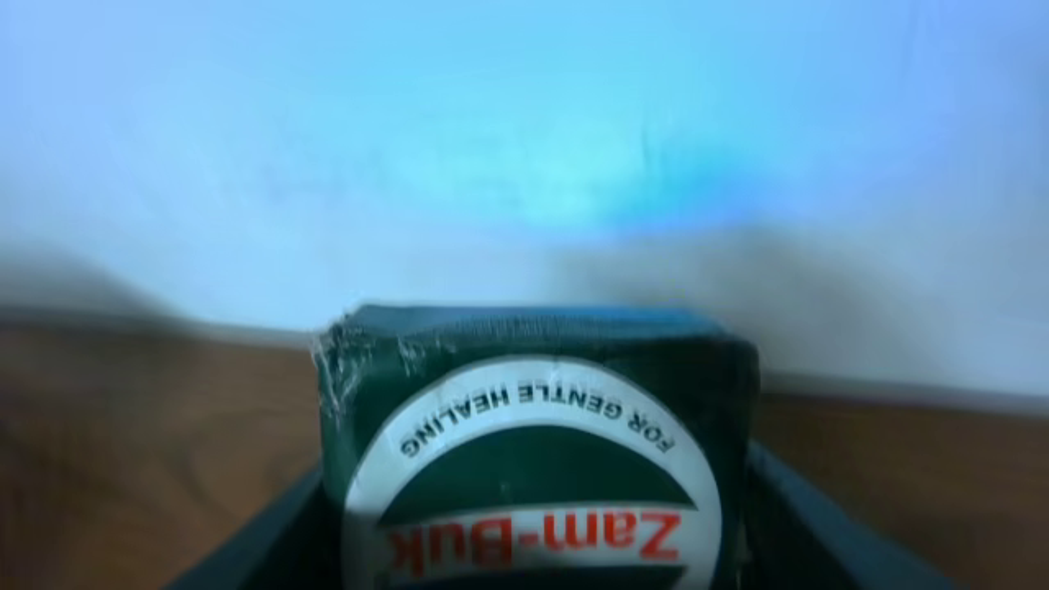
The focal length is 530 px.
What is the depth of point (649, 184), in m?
0.222
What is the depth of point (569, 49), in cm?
18.7
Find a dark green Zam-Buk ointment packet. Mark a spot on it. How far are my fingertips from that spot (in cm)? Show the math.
Where the fingertips would meet: at (518, 488), depth ≈ 9.5 cm
Dark green Zam-Buk ointment packet: at (533, 426), depth ≈ 6.8 cm
Forward = object depth − fingertip depth = 6.8 − 9.5 = -2.7 cm
Right of the fingertips ≈ 0.2 cm
Down from the fingertips ≈ -1.8 cm
Straight-line distance = √(forward² + right² + down²) = √((-2.7)² + 0.2² + (-1.8)²) = 3.3 cm
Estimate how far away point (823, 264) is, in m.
0.232
